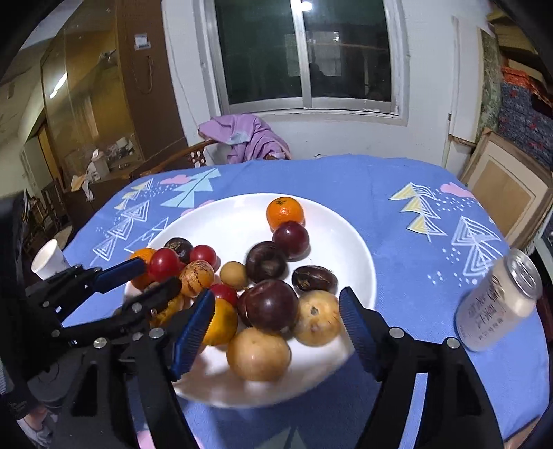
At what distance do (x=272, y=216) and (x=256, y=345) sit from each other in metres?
0.155

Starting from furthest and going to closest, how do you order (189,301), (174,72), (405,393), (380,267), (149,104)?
(174,72) > (149,104) > (380,267) > (189,301) > (405,393)

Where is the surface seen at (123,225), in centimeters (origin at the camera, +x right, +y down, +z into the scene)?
(-31.1, -2.1, 34.8)

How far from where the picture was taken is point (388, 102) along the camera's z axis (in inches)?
38.11

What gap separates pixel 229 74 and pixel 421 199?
1.368m

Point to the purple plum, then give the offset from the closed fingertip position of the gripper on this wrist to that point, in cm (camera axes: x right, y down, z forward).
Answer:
(291,239), offset (1.3, -3.3, 8.4)

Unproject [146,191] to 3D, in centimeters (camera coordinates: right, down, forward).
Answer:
(-32.3, -10.7, 44.2)

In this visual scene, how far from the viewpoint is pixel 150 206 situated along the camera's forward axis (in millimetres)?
382

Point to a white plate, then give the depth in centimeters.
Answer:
(342, 249), 21.9 centimeters

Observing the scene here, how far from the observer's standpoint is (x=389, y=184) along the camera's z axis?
337 mm

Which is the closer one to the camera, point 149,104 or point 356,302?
point 356,302

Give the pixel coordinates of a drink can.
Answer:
(498,301)

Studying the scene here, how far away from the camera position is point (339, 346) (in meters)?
0.136

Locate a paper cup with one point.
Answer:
(50,260)

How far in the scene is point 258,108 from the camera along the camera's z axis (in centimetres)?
118.4

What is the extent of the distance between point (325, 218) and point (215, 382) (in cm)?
20.6

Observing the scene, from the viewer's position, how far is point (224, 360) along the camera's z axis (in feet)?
0.505

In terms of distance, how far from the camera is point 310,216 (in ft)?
0.856

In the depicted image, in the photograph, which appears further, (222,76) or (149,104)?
(222,76)

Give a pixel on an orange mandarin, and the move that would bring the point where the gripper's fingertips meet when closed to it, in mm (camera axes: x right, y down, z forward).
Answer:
(285, 211), offset (8, -64, 115)

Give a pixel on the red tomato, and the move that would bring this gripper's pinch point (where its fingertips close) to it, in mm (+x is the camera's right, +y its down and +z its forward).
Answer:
(163, 260), offset (-101, -15, 37)

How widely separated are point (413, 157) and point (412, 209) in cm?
107.7

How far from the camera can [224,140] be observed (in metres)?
0.941
